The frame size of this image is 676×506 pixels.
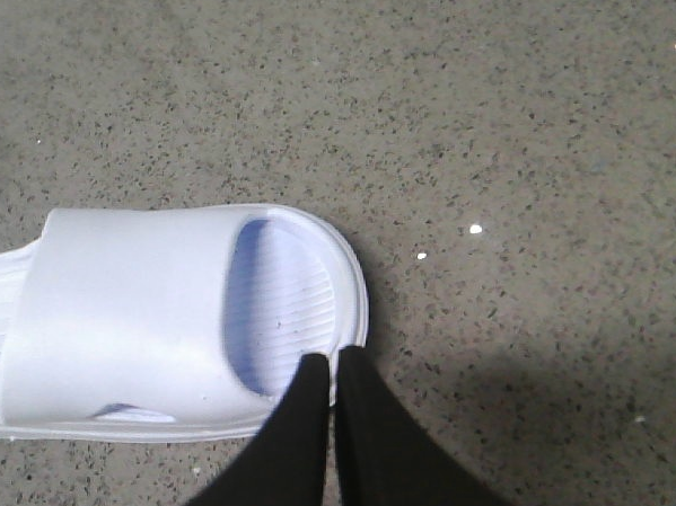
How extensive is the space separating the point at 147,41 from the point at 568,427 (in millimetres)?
323

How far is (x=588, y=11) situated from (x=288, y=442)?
0.258m

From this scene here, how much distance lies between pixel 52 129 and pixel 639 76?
0.319 m

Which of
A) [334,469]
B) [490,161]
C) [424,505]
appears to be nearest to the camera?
[424,505]

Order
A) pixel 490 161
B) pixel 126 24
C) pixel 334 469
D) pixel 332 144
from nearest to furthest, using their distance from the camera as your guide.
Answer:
pixel 334 469 < pixel 490 161 < pixel 332 144 < pixel 126 24

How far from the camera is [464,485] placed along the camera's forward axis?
0.068m

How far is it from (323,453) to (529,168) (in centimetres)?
18.2

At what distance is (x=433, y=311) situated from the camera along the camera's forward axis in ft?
0.707

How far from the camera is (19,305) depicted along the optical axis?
0.650ft

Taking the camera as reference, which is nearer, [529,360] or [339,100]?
[529,360]

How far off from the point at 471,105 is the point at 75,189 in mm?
217

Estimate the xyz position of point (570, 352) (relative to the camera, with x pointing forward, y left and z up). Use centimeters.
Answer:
(19.4, -8.1, -3.4)

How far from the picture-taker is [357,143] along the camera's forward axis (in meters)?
0.264

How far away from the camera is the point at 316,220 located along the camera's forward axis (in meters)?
0.225

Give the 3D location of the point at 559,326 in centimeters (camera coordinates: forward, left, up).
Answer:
(19.9, -7.9, -2.6)

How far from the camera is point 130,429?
8.28 inches

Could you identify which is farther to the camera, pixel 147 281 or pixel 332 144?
pixel 332 144

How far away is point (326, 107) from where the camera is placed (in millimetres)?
280

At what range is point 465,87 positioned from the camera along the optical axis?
0.259 meters

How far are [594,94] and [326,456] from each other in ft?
0.690

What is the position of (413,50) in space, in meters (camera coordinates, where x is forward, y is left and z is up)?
(0.280, -0.038, 0.103)

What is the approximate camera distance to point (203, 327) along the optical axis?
193 millimetres

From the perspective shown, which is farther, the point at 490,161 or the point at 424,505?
the point at 490,161
